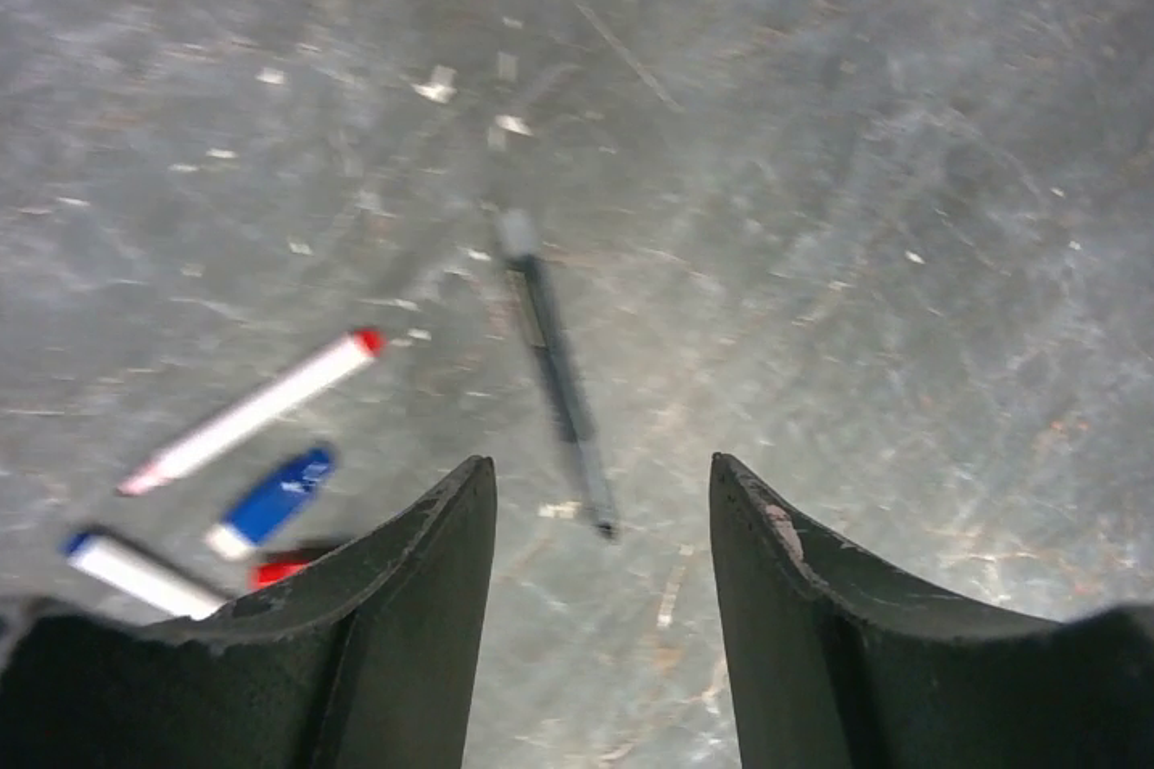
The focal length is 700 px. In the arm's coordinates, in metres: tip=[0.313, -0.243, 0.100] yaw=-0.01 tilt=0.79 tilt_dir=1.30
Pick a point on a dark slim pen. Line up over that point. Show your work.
Dark slim pen: at (530, 285)
Spot straight below the gripper: (535, 408)
Gap right in the picture ≈ -0.001 m
Gap up in the picture ≈ 0.041 m
Picture right, in the arm's axes = (cos(yaw), sin(yaw)) = (cos(-0.01), sin(-0.01)) = (1.000, -0.010)
Picture up, in the arm's axes = (-sin(yaw), cos(yaw)) = (0.010, 1.000)
Move = gap right * picture right + gap up * picture up = -0.001 * (1.000, -0.010) + 0.041 * (0.010, 1.000) = (-0.001, 0.041) m
Target = tip + move = (0.313, -0.243) + (-0.001, 0.041) = (0.312, -0.202) m
Distance to move = sqrt((-0.001)^2 + 0.041^2) = 0.041 m
Lined up already (within 0.02 m)? 0.041 >= 0.02, so no
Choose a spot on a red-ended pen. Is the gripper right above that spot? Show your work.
Red-ended pen: at (350, 354)
Spot straight below the gripper: (535, 408)
Gap right in the picture ≈ -0.057 m
Gap up in the picture ≈ 0.020 m
Picture right, in the arm's axes = (cos(yaw), sin(yaw)) = (cos(-0.01), sin(-0.01)) = (1.000, -0.010)
Picture up, in the arm's axes = (-sin(yaw), cos(yaw)) = (0.010, 1.000)
Move = gap right * picture right + gap up * picture up = -0.057 * (1.000, -0.010) + 0.020 * (0.010, 1.000) = (-0.057, 0.021) m
Target = tip + move = (0.313, -0.243) + (-0.057, 0.021) = (0.256, -0.222) m
Distance to move = sqrt((-0.057)^2 + 0.021^2) = 0.061 m
Lined up (within 0.02 m)? 0.061 >= 0.02, so no
